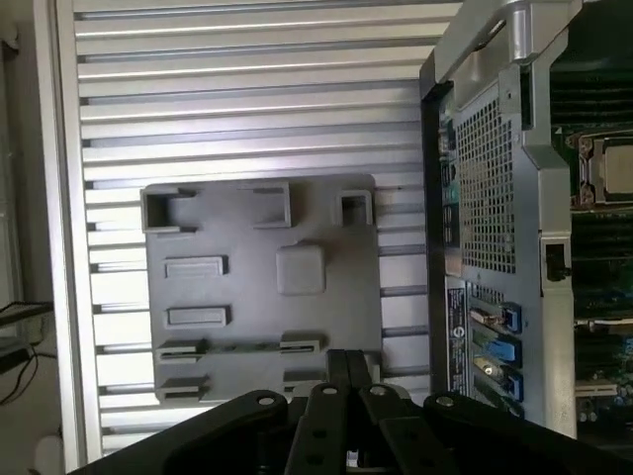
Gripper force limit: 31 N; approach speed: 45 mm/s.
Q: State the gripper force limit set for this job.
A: 31 N
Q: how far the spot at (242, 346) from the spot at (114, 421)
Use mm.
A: 150mm
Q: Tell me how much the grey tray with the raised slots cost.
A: Can't tell from the photo
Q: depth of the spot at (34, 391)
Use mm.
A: 1252mm
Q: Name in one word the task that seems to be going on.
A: Disassembly
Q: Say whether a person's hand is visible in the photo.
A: No
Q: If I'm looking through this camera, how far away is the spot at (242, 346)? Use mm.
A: 364mm
